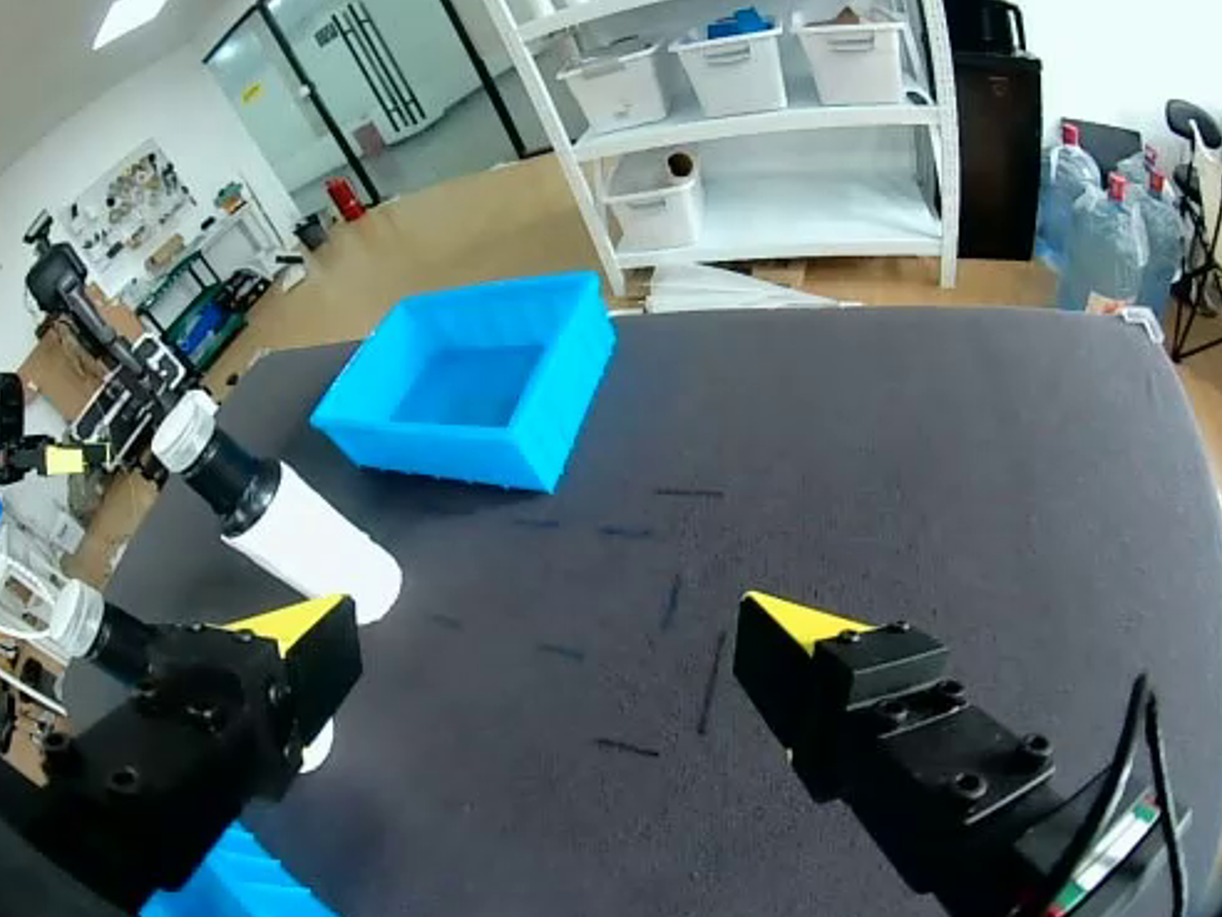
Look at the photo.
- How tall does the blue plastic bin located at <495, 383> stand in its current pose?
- approx. 7.1 cm
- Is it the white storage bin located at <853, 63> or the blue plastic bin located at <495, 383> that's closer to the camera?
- the blue plastic bin
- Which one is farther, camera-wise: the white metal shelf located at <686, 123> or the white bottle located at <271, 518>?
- the white metal shelf
